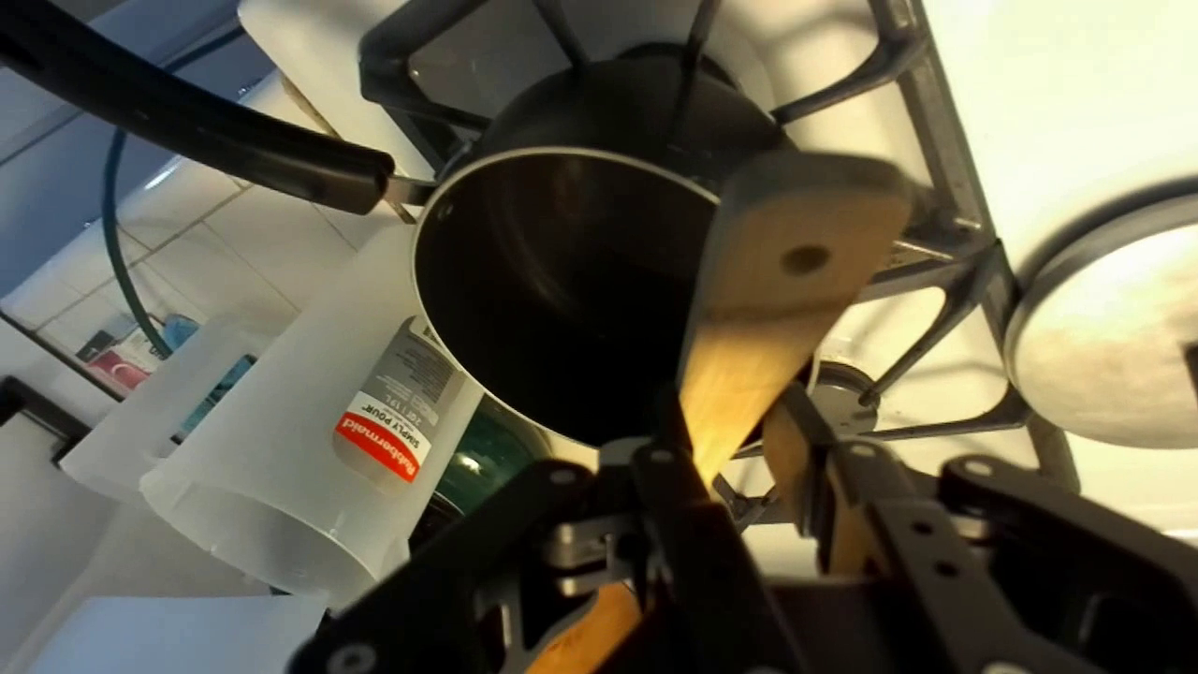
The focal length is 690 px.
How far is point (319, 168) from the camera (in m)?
0.267
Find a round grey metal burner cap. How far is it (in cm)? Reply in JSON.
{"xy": [842, 382], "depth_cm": 45.4}
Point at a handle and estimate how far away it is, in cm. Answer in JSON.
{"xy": [322, 169], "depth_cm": 26.7}
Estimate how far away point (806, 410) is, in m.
0.148
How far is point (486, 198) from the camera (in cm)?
35.3
